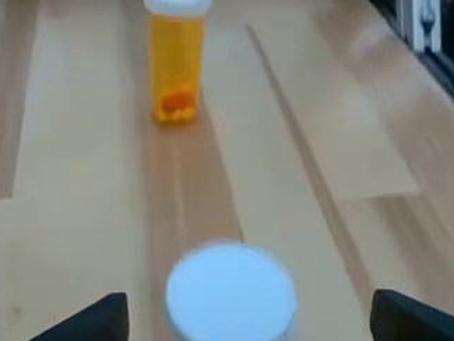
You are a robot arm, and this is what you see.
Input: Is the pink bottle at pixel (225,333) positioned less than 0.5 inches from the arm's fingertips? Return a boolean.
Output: False
